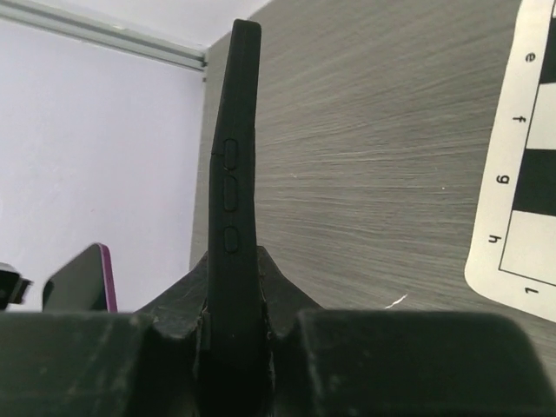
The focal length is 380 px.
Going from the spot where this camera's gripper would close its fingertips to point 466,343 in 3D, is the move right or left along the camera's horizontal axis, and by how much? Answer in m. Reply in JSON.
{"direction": "right", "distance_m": 0.032}

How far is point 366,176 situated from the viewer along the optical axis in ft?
1.10

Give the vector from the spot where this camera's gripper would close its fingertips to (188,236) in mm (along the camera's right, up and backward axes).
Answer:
(-164, -39, -587)

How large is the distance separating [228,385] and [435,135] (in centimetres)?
25.9

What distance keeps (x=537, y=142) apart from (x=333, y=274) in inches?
7.53

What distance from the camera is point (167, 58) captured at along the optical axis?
0.68 meters

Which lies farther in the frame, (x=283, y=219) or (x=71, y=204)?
(x=71, y=204)

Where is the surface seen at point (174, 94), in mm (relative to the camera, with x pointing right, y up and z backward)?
(-200, 219, -705)

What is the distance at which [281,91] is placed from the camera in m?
0.45

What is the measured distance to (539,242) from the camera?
224 mm

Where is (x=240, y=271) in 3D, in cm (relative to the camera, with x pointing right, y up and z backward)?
(-0.9, -1.4, -8.5)

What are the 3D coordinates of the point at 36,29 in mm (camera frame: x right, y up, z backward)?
(-386, 287, -565)

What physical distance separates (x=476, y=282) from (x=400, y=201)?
0.266ft

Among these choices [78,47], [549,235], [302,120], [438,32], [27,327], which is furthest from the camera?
[78,47]

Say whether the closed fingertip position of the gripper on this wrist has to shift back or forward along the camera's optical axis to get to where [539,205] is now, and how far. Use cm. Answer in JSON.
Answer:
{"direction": "forward", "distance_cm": 7.7}

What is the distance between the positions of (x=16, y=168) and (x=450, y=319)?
26.83 inches

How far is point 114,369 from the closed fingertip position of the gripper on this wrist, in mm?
114

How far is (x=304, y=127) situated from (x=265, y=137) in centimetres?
7.9

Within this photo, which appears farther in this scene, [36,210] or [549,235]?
[36,210]

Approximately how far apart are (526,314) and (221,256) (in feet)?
0.71

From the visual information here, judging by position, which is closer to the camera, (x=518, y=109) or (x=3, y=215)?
(x=518, y=109)

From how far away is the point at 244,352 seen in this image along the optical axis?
0.08 m

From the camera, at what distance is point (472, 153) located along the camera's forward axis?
0.855 feet

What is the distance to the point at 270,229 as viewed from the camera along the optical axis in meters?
0.45

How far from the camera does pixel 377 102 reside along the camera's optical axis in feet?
1.08

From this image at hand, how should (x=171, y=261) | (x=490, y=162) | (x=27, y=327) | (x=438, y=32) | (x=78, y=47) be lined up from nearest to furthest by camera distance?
(x=27, y=327) → (x=490, y=162) → (x=438, y=32) → (x=78, y=47) → (x=171, y=261)

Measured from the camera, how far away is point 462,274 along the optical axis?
0.26 meters
